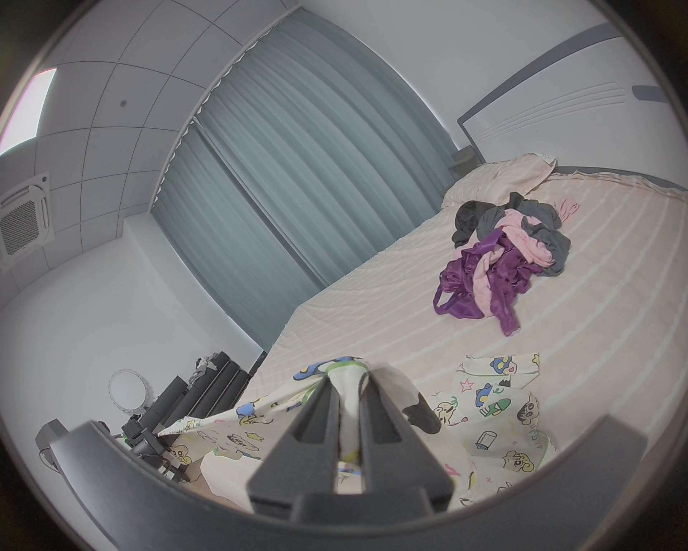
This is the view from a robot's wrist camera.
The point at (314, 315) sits 48 inches from the camera.
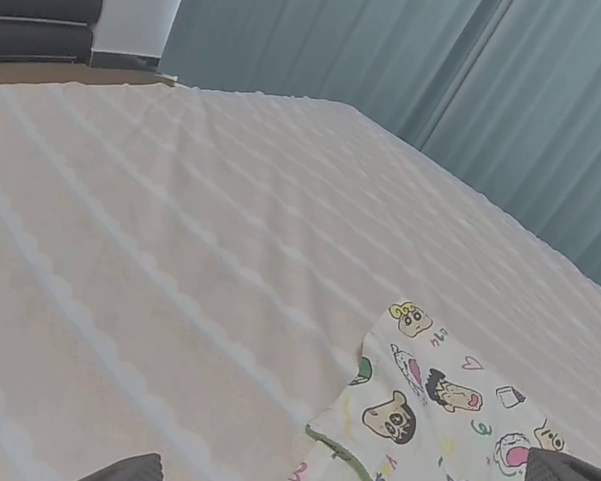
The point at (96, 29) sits 69 inches from the camera.
